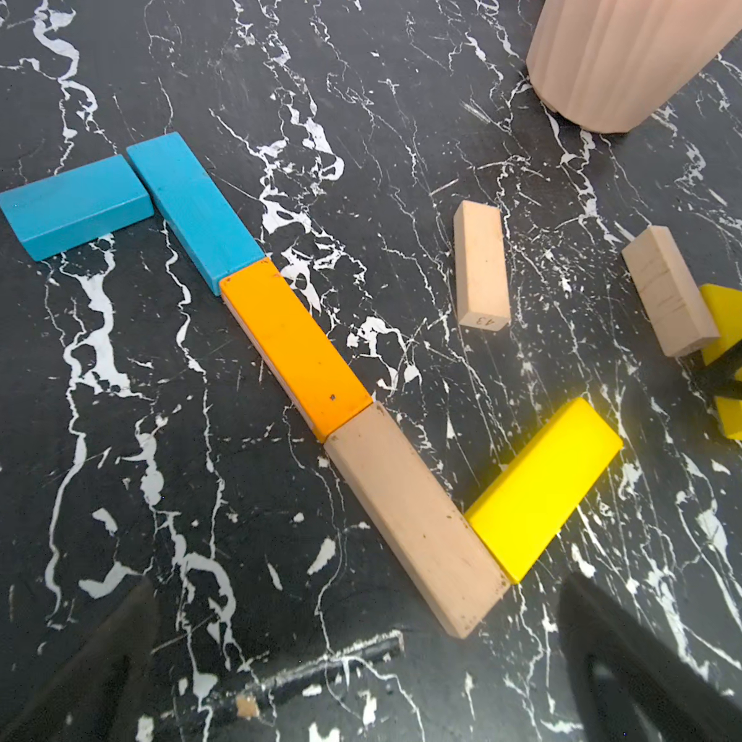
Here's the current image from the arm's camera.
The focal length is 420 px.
Input: Tell me how much farther the gripper must advance to line up with the teal head plank at (x=73, y=205).
Output: 14.7 centimetres.
Input: How deep is the yellow body plank at (x=541, y=489) relative to the fingertips, in the gripper's pointing direction?
Output: 7.9 centimetres.
Input: Would you say the yellow body plank at (x=541, y=489) is left or right of the gripper?
Output: Right.
Input: Does the teal head plank at (x=73, y=205) lie left or right of the jaws?
Output: Left.
